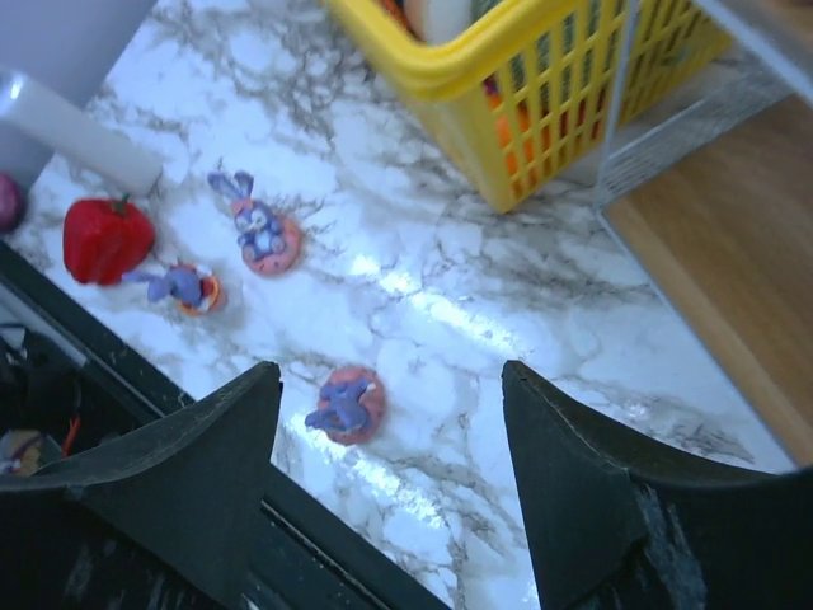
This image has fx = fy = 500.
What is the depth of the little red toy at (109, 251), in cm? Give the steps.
Actual size ≈ 9.0 cm
Opposite edges: (106, 198), (111, 283)
Apparent size = √((111 − 106)² + (283 − 198)²) = 85 px
Distance = focal length × actual size ÷ apparent size = 500 × 9.0 ÷ 85 = 52.9 cm
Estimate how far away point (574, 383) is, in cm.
38.6
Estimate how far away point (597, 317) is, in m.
0.393
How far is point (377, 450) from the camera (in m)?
0.418
